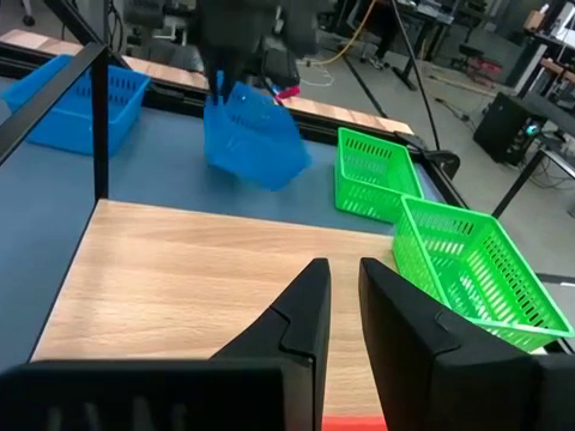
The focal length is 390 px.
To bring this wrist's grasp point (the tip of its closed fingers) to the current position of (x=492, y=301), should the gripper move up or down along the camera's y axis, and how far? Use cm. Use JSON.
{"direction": "down", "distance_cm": 6.4}

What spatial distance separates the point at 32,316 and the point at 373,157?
531mm

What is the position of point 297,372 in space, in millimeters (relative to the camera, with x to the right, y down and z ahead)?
(1, 19, 47)

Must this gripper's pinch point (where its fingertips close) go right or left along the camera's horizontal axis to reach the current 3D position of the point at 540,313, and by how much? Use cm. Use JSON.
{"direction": "right", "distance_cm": 19.5}

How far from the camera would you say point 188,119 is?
694 mm

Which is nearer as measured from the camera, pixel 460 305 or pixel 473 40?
pixel 460 305

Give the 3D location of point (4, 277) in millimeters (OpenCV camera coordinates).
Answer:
(-227, 50, 327)

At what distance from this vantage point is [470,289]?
0.388 meters

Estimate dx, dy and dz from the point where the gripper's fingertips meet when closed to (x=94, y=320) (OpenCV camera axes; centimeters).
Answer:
(-14.7, 5.1, 16.0)

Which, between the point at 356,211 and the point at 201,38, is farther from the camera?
the point at 356,211

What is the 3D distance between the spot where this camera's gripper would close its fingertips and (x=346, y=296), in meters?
0.241

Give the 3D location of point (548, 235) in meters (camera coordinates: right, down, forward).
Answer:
(1.954, 0.149, 2.753)

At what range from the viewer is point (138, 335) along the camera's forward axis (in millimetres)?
265

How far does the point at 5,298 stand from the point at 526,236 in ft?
9.988

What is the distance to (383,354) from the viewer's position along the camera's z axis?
0.080 metres

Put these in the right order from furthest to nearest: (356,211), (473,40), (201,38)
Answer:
(473,40), (356,211), (201,38)

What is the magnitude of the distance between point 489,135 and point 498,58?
5.062 ft

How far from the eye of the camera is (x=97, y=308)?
0.907 feet

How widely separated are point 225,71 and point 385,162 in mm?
353

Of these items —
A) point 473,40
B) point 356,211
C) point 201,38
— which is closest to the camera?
point 201,38

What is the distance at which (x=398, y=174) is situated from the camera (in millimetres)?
625

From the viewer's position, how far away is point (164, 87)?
0.730 m

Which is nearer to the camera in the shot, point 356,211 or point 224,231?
point 224,231

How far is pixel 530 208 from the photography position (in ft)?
9.975

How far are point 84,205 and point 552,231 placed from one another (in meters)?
3.267

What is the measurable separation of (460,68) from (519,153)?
1.842m

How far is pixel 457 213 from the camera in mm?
381
